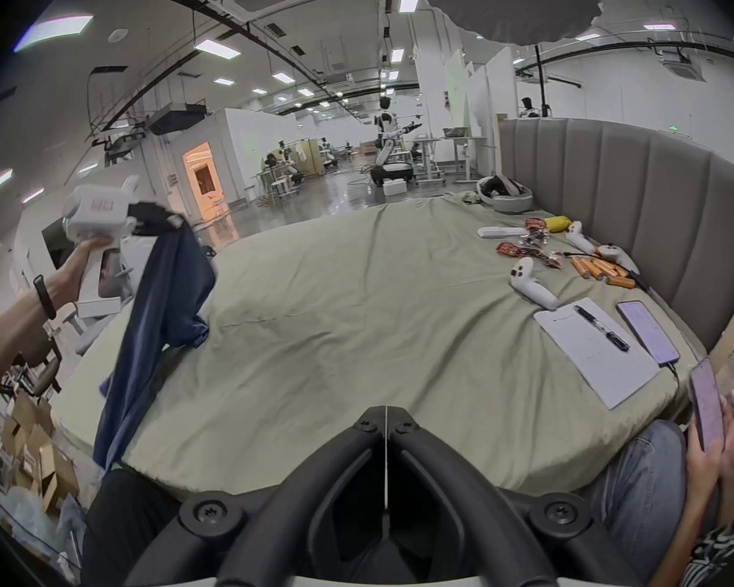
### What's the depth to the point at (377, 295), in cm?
51.6 centimeters

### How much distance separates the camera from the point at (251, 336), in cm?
48.7 centimeters

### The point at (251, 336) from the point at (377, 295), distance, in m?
0.277 meters

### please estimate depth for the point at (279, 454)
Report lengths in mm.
268 millimeters

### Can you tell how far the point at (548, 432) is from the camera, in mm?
214 millimeters

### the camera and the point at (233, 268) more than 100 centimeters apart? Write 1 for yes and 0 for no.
0

